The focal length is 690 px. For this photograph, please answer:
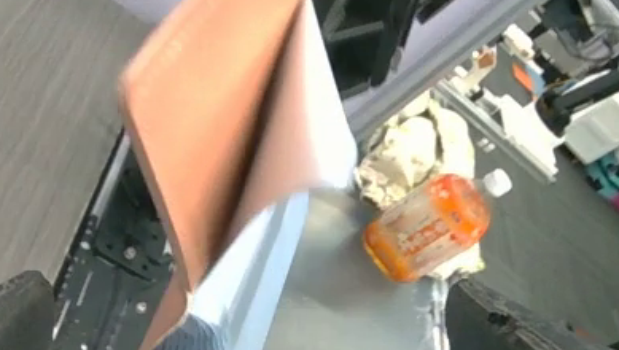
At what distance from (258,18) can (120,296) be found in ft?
1.677

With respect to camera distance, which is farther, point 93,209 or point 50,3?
point 50,3

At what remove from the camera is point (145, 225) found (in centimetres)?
68.7

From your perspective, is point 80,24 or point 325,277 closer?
point 80,24

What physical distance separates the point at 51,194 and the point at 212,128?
1.762 feet

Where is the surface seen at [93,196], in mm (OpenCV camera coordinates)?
(-216, 21, 670)

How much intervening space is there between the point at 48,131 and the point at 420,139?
1.850 feet

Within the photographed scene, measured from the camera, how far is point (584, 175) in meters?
4.810

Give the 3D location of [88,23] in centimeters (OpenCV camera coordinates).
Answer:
(-26.5, -18.1, 80.9)

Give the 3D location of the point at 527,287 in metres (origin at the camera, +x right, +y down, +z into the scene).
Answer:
(1.011, 0.526, 3.276)

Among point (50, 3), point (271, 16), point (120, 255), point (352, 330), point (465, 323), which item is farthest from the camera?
point (352, 330)

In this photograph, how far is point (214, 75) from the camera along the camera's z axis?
0.144 metres

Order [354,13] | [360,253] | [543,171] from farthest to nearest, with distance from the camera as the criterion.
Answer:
[543,171] → [360,253] → [354,13]

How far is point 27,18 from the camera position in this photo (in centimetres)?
74.1

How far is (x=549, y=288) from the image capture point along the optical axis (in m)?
3.451

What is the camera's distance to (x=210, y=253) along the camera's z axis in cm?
15.5

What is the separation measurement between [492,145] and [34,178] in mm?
1065

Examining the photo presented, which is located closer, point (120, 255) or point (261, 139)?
point (261, 139)

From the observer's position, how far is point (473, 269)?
1065mm

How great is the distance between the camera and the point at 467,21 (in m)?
0.905

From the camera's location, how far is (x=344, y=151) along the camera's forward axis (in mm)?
144

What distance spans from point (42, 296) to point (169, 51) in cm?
5.5

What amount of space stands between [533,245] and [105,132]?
318.7 centimetres
